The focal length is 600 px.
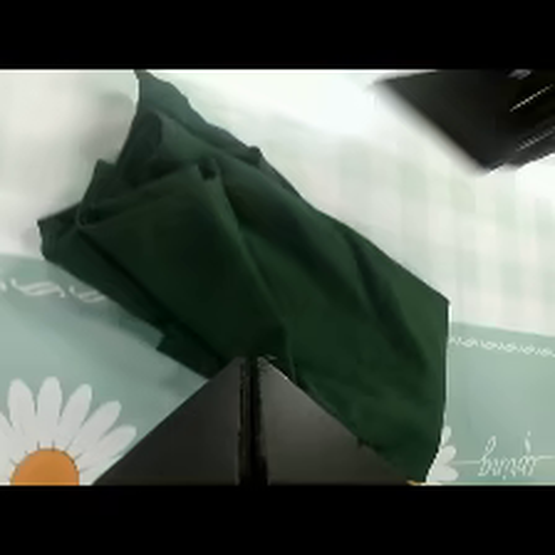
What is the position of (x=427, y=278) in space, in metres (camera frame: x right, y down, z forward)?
(0.158, -0.008, 0.560)

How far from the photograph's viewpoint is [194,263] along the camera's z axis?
15.50 inches

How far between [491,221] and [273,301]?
32.9cm

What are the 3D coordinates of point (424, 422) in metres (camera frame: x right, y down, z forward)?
(0.141, 0.115, 0.506)

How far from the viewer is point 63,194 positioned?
1.230 feet

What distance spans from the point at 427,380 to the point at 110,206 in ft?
1.007

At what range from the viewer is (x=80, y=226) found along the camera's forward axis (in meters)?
0.364

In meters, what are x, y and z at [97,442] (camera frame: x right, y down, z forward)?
(-0.096, 0.093, 0.357)

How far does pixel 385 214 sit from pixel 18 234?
12.69 inches

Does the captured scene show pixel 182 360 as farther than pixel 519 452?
No

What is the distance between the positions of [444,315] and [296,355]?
18.0cm

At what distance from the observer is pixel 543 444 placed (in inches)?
24.40

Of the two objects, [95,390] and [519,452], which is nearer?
[95,390]

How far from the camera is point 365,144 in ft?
1.795

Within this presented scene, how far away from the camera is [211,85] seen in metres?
0.460

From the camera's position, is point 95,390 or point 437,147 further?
point 437,147

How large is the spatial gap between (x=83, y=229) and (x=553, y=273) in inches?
21.75

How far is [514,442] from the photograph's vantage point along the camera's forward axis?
0.592 meters

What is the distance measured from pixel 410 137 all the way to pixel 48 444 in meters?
0.435

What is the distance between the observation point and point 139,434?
374mm

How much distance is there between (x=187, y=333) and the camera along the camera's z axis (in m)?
0.404
